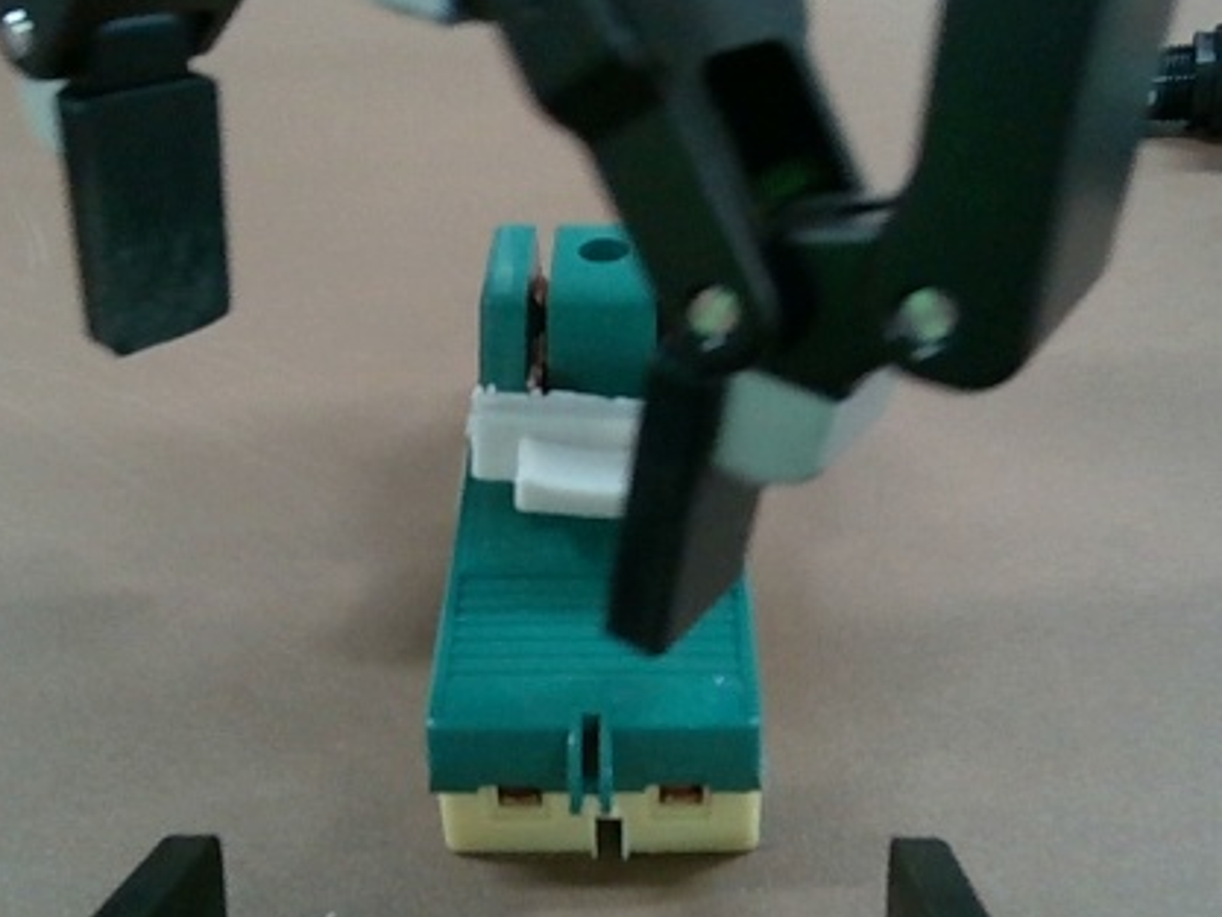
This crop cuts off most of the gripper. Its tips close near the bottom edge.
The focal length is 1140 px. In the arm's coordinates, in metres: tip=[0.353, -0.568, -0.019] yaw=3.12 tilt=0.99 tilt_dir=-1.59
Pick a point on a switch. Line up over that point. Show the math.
Switch: at (596, 672)
Where the gripper would land: (556, 907)
Gap right in the image ~ 0.007 m
Gap up in the image ~ 0.008 m
Image right, in the arm's axes = (cos(yaw), sin(yaw)) = (cos(3.12), sin(3.12)) = (-1.000, 0.022)
Image up, in the arm's axes = (-sin(yaw), cos(yaw)) = (-0.022, -1.000)
Move = gap right * image right + gap up * image up = 0.007 * (-1.000, 0.022) + 0.008 * (-0.022, -1.000) = (-0.007, -0.008) m
New position = tip + move = (0.353, -0.568) + (-0.007, -0.008) = (0.346, -0.576) m
Distance to move = sqrt((-0.007)**2 + (-0.008)**2) = 0.011 m
Already lined up (within 0.02 m)? 0.011 < 0.02, so yes
